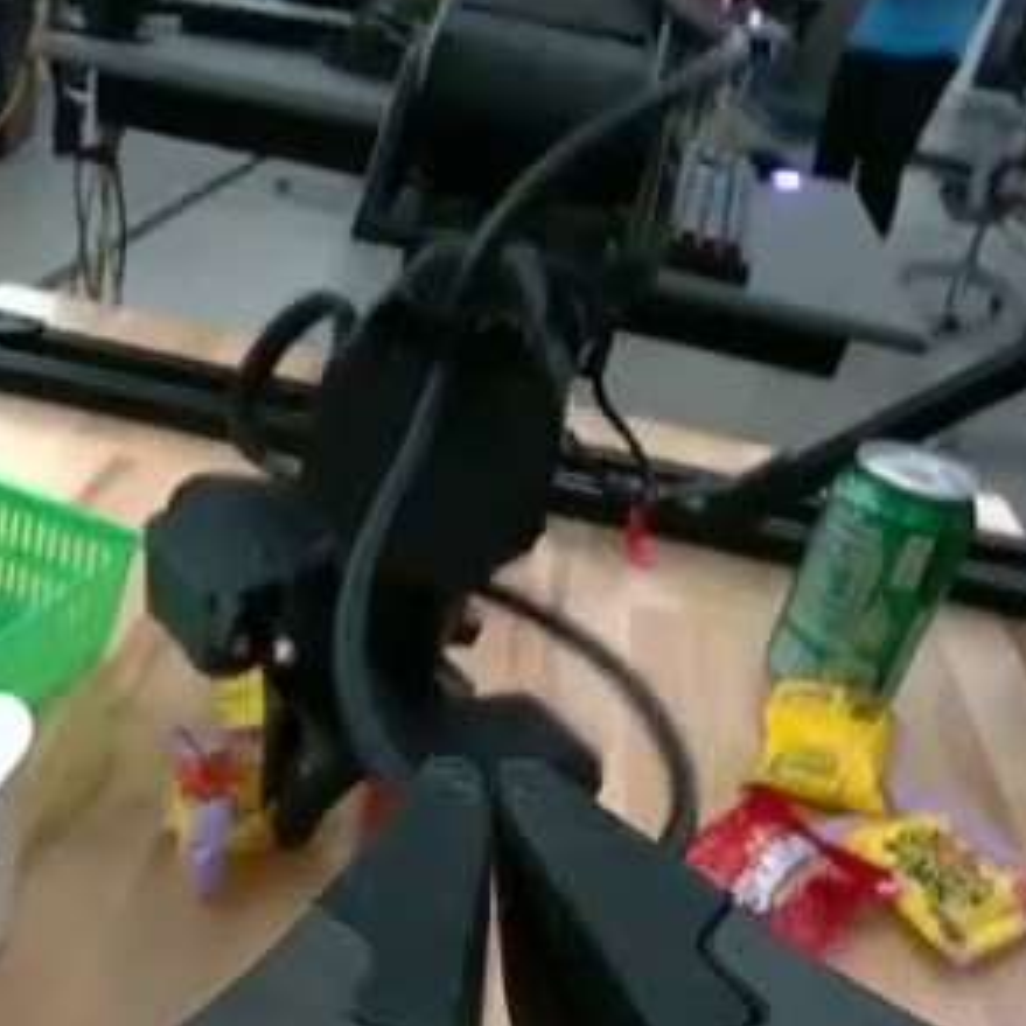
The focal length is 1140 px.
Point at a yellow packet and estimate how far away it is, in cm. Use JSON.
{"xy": [824, 737], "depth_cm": 50.4}
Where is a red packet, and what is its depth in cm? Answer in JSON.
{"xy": [786, 873], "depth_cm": 43.3}
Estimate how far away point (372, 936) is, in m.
0.070
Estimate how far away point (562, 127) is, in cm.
29.8
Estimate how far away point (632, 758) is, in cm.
50.3
